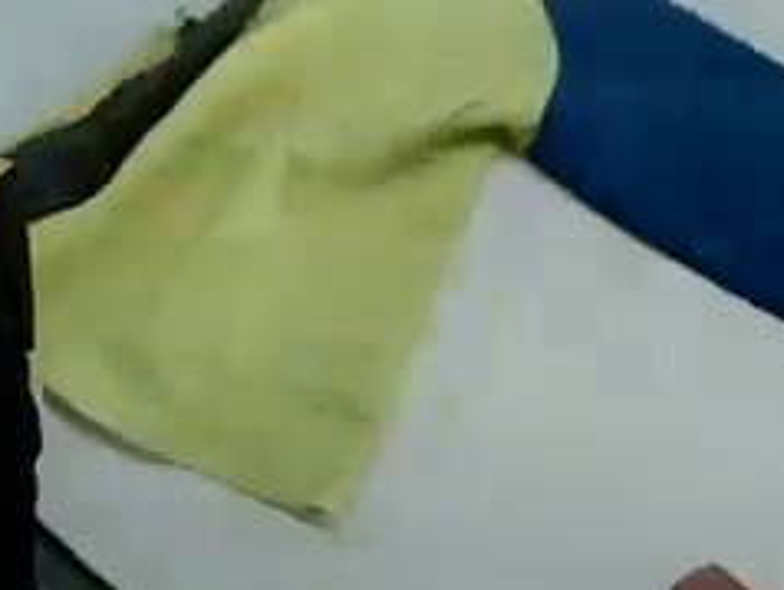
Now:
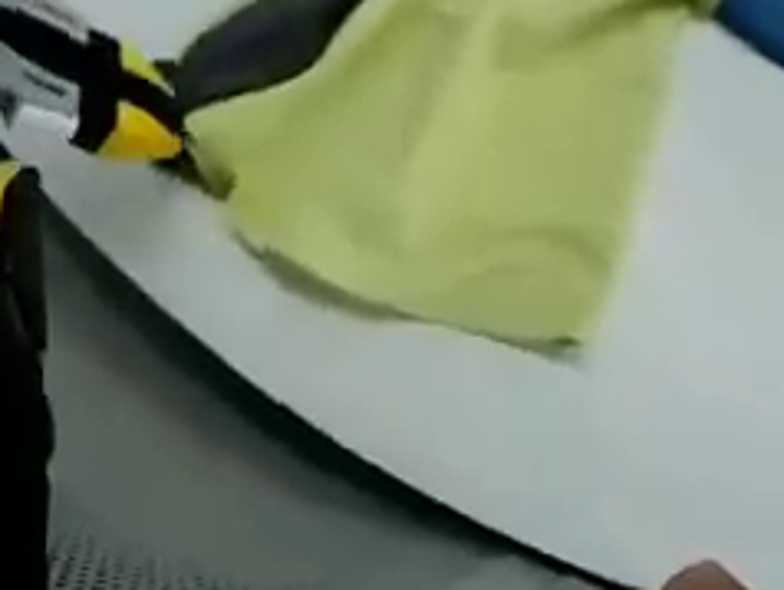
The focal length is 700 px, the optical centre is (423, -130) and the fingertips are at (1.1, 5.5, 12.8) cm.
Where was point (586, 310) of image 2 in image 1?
[347, 475]
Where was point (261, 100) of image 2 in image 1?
[49, 226]
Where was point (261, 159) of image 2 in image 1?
[46, 287]
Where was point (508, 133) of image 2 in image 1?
[286, 277]
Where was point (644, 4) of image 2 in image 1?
[449, 140]
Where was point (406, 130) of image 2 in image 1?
[183, 268]
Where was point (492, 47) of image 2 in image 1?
[279, 183]
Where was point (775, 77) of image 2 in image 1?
[590, 221]
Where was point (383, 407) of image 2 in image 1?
[145, 550]
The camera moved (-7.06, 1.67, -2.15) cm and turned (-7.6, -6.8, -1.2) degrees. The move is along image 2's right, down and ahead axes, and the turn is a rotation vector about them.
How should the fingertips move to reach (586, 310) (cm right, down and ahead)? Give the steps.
In image 1: (347, 475)
Lens distortion: too large to triangulate
Estimated depth ≈ 22.4 cm
Right of the camera ≈ 6.2 cm
Down from the camera ≈ 16.9 cm
Offset = (right, down, depth) − fingertips = (6.2, 16.9, 22.4) − (1.1, 5.5, 12.8) = (5.1, 11.4, 9.6) cm
Between the fingers? no
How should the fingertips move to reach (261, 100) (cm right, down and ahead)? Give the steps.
In image 1: (49, 226)
Lens distortion: too large to triangulate
Estimated depth ≈ 34.2 cm
Right of the camera ≈ -8.4 cm
Down from the camera ≈ 11.9 cm
Offset = (right, down, depth) − fingertips = (-8.4, 11.9, 34.2) − (1.1, 5.5, 12.8) = (-9.5, 6.4, 21.4) cm
Between the fingers? no
